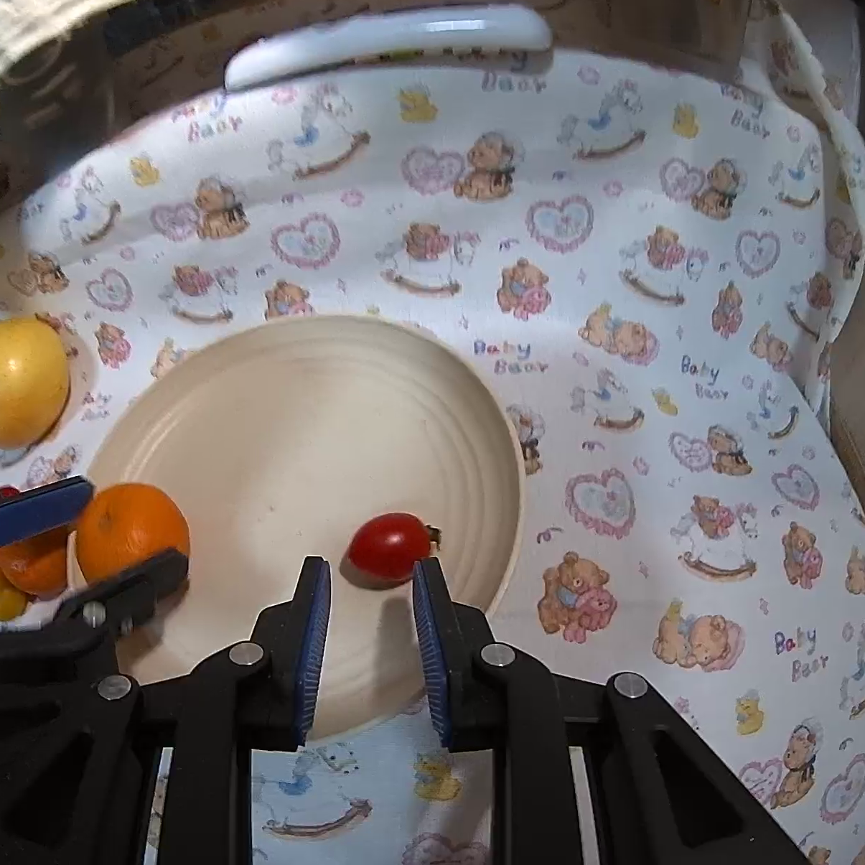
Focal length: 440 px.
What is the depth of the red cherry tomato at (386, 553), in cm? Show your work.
Real size ≈ 2.6 cm
Edge pixels: (372, 578), (411, 515)
Size in the image = √((411 − 372)² + (578 − 515)²) = 74 px
Depth = focal length × real size / size in the image = 440 × 2.6 / 74 = 15.5 cm
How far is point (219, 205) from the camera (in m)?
0.18
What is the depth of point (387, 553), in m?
0.14
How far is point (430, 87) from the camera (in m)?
0.13
